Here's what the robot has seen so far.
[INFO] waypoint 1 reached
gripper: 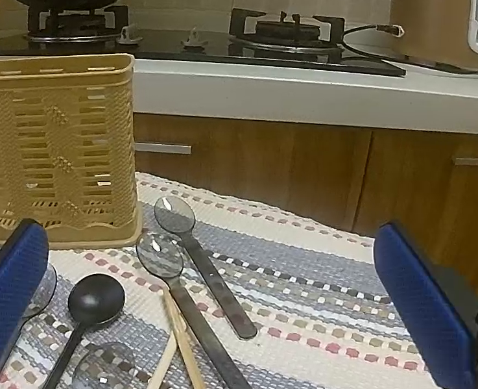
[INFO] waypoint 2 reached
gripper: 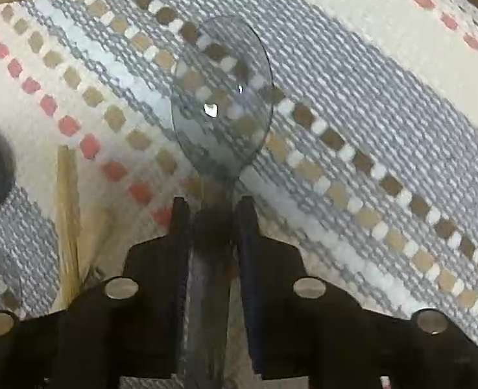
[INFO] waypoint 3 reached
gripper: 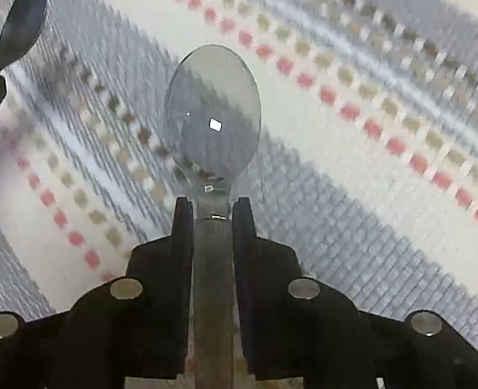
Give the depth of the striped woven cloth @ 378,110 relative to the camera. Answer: 6.7 inches.
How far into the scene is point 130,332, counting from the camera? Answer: 2.9 inches.
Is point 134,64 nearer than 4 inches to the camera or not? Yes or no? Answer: No.
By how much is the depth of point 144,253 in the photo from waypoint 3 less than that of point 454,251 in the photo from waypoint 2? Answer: 1.4 inches.
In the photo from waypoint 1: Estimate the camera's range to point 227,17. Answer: 37.0 inches.
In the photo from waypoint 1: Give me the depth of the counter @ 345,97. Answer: 17.7 inches.
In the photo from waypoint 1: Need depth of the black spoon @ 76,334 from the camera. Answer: 8.9 inches.
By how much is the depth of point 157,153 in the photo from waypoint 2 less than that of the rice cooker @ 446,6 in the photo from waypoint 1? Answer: 19.3 inches.
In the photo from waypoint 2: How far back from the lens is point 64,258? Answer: 5.2 inches.
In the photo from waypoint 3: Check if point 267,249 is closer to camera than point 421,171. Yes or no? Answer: Yes.
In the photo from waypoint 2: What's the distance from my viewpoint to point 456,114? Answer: 5.1 inches.
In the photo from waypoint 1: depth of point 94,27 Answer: 26.7 inches.
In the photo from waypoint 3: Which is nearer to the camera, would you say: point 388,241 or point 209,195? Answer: Point 209,195.
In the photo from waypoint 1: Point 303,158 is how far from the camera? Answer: 19.8 inches.
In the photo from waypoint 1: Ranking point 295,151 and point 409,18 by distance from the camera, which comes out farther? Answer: Point 409,18.
